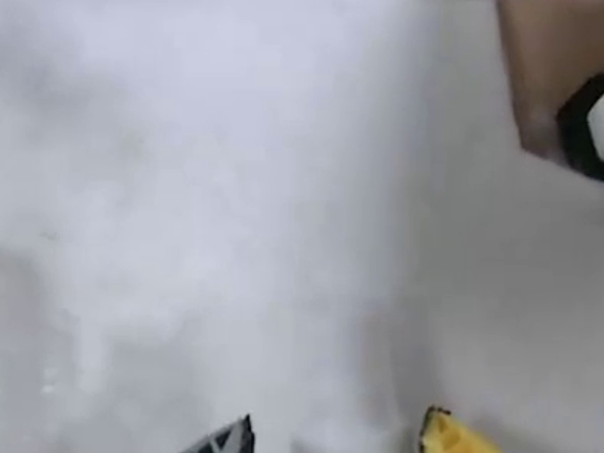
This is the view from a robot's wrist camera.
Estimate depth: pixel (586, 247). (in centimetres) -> 12.9 centimetres
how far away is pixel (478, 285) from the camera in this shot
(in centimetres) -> 13.7 centimetres
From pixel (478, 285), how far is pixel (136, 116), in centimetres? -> 8.3 centimetres
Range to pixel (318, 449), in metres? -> 0.149 metres
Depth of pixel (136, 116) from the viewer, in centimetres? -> 15.7 centimetres
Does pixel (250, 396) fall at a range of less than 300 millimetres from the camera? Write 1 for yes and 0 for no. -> 1
